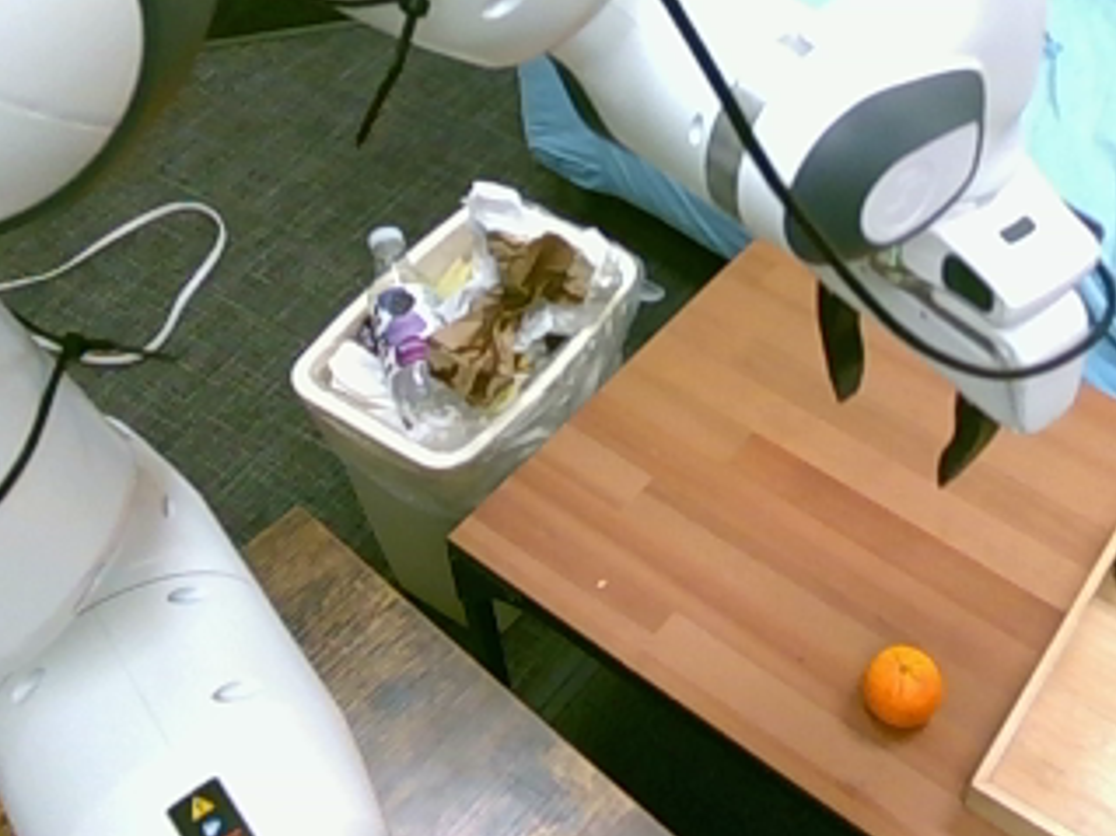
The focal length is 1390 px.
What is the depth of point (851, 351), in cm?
83.1
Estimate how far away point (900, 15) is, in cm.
57.5
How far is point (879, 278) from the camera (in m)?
0.752
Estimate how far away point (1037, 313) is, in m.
0.670
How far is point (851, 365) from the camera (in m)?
0.840
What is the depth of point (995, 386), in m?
0.705
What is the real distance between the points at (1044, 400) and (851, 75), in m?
0.220
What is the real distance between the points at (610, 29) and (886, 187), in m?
0.137
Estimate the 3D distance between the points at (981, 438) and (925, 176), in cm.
24.1
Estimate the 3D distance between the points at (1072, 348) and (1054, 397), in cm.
2.8
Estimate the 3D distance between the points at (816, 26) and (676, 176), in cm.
9.3
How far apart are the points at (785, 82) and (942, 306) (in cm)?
19.6
